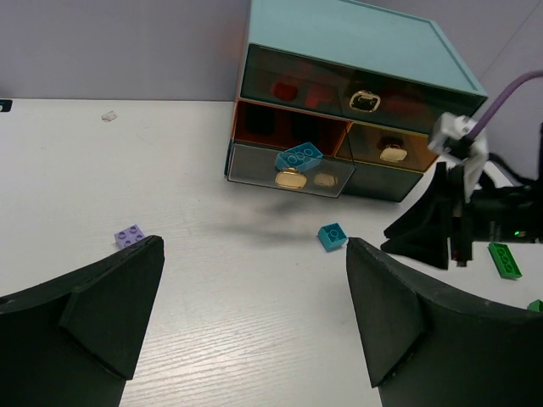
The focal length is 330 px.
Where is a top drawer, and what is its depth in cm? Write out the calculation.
Position in the image: (287, 80)
Opposite edges: (356, 120), (367, 70)
Size in pixels = sqrt((367 - 356)^2 + (120 - 70)^2) = 51 px
Physical size ≈ 7.1 cm
Depth = focal length * physical size / size in pixels = 330 * 7.1 / 51 = 45.9 cm
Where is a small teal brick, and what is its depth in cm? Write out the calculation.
Position in the image: (333, 236)
Opposite edges: (327, 225), (338, 248)
Size in pixels = sqrt((338 - 327)^2 + (248 - 225)^2) = 25 px
Physical size ≈ 3.9 cm
Depth = focal length * physical size / size in pixels = 330 * 3.9 / 25 = 51.5 cm
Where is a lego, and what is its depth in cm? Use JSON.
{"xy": [131, 235], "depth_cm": 44.0}
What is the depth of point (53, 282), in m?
0.09
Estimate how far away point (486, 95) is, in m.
0.44
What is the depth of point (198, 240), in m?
0.48
